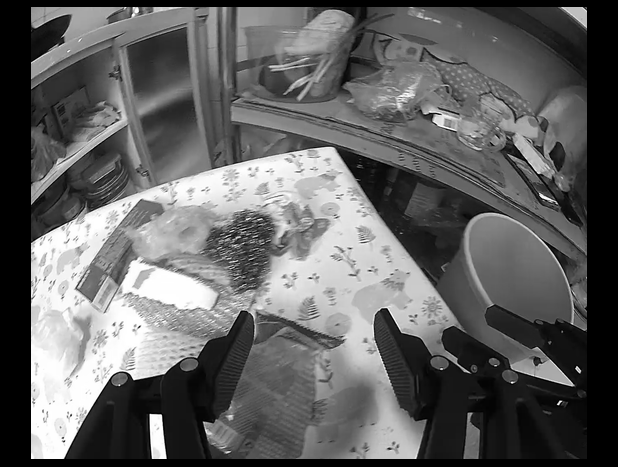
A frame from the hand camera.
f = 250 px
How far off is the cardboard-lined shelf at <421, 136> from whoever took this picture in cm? 37.8 centimeters.
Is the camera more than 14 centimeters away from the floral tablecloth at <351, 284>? Yep.
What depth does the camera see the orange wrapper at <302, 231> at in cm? 23.0 centimeters.
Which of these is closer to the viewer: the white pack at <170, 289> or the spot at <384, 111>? The white pack at <170, 289>.
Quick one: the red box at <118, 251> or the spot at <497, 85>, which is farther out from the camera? The spot at <497, 85>.
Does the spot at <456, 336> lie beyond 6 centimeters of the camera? Yep.
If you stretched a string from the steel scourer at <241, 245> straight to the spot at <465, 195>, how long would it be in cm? 37.3 centimeters.
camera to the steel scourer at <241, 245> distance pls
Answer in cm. 19.5 centimeters.
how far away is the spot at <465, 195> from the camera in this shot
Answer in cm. 37.1 centimeters.
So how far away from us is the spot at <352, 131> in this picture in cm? 39.0 centimeters.
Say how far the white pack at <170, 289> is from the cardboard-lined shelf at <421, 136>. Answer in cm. 41.7 centimeters.
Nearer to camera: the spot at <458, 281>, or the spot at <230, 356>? The spot at <230, 356>.
